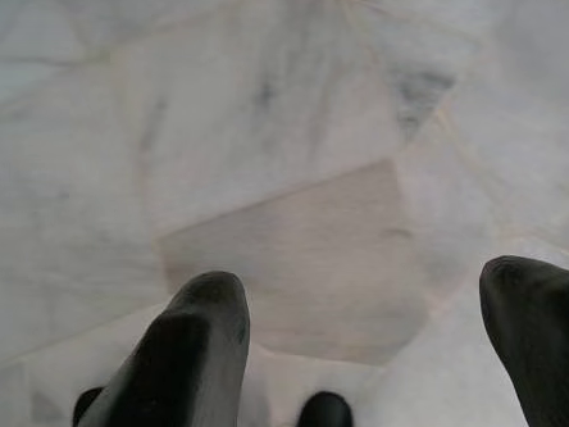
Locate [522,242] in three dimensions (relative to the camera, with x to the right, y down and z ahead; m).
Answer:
(0.302, 0.038, 0.639)

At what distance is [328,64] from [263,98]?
0.339 ft

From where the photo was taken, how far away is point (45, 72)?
2.782ft

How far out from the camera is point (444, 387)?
2.003 ft

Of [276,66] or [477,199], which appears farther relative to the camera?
[276,66]

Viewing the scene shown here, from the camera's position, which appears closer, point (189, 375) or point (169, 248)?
point (189, 375)

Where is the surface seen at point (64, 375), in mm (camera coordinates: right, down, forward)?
(-277, 205, 665)

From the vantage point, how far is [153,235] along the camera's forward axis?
0.700 m

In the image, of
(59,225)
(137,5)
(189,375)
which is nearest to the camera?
(189,375)

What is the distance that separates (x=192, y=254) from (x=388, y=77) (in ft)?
1.178

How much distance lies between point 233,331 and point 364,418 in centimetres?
58.5

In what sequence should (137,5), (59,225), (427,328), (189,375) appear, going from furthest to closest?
(137,5) > (59,225) > (427,328) > (189,375)

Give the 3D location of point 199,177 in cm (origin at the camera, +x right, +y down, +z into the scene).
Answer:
(-11.5, -4.8, 71.5)

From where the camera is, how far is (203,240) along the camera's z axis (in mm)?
689

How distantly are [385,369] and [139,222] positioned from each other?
375 mm

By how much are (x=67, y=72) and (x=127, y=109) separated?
0.461ft

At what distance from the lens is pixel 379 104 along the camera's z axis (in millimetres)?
704

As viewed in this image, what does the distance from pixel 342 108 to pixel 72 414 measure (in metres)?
0.524

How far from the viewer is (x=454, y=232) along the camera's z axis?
65.0 centimetres

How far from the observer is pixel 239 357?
9.1 cm

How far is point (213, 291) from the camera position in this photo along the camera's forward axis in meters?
0.088

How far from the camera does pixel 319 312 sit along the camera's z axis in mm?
650
